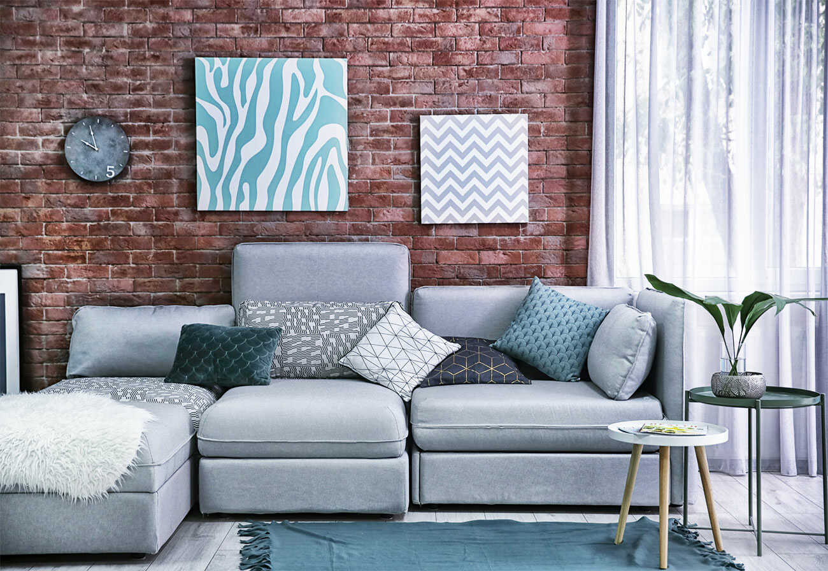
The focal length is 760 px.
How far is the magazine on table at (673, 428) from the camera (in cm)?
237.1
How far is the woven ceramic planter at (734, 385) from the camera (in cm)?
259.6
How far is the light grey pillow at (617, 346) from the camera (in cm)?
291.8
